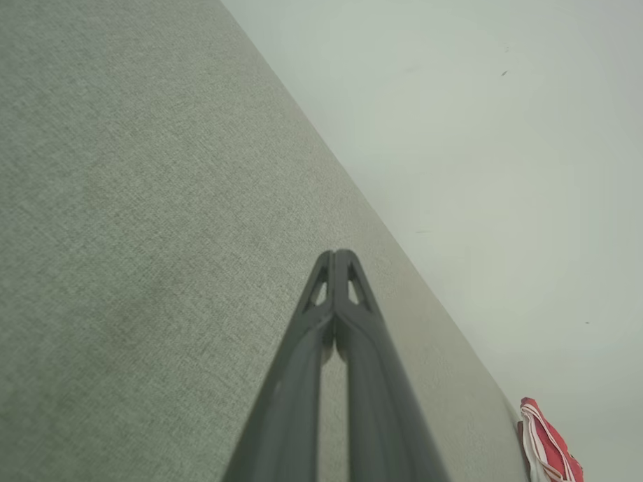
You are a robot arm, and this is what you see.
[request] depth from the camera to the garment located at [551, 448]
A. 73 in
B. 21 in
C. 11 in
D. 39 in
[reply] B.
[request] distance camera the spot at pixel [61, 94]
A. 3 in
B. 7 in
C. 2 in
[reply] B.
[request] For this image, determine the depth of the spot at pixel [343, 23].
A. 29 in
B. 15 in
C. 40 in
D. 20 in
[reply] D.
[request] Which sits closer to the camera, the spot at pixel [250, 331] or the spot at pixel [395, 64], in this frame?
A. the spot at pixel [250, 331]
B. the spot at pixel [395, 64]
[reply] A.
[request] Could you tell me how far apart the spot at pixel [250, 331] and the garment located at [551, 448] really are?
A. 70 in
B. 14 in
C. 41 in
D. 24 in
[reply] D.
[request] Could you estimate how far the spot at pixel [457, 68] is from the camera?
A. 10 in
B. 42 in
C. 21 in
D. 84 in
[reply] C.
